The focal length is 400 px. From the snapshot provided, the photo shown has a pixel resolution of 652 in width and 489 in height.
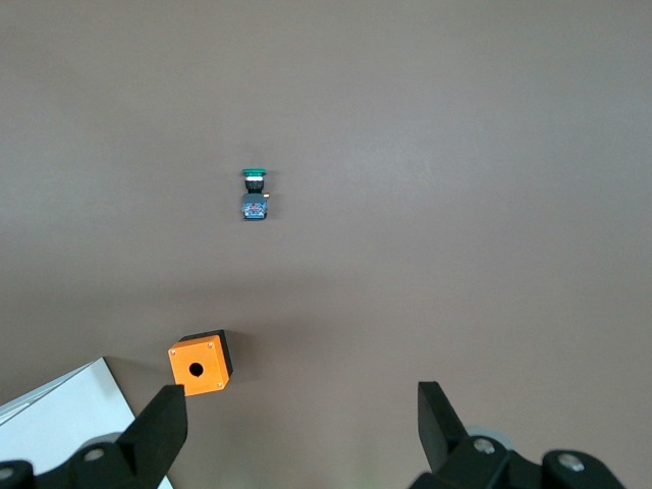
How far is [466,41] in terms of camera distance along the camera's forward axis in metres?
0.615

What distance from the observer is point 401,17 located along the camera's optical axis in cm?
61.2

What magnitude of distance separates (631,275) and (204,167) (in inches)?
28.66

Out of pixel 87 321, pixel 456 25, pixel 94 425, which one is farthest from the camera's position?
pixel 87 321

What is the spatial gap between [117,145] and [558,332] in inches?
31.25

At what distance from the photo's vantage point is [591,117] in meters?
0.627

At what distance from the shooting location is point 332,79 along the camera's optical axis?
0.622m

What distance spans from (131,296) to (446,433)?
653 mm

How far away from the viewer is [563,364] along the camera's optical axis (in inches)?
26.27

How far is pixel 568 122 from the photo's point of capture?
24.71 inches

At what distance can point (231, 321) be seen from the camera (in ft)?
2.166

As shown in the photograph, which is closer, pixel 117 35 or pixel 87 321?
pixel 117 35

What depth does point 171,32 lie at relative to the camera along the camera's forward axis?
61.5 centimetres

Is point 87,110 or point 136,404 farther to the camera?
point 136,404

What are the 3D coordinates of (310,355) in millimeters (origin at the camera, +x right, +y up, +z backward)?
(-31, -184, -666)

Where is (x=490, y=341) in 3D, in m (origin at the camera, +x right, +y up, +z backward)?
(0.274, -0.162, -0.664)

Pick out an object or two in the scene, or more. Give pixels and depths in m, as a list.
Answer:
- green button (253,194): 0.616 m
- orange box (201,362): 0.600 m

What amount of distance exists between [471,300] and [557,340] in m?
0.167
